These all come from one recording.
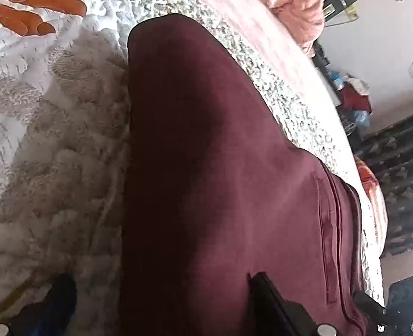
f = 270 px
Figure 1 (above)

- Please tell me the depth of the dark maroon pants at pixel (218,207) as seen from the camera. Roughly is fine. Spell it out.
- Ten centimetres
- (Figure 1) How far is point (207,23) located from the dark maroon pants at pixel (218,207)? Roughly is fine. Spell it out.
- Thirty-two centimetres
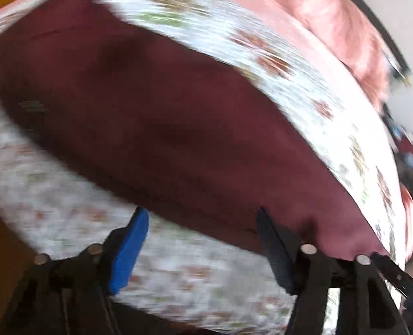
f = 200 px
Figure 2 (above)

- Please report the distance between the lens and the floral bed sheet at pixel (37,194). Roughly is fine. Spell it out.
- Twelve centimetres
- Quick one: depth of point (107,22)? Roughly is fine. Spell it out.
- Twenty-one centimetres
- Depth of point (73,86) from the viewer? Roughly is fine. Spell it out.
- Sixteen centimetres
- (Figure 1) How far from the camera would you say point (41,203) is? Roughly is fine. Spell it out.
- Ten centimetres
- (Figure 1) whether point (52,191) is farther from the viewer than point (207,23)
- No
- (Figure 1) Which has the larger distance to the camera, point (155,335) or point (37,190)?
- Point (37,190)
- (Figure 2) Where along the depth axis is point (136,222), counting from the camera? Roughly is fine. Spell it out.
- Nine centimetres
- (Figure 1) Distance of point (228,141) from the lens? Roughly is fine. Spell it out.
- Twelve centimetres
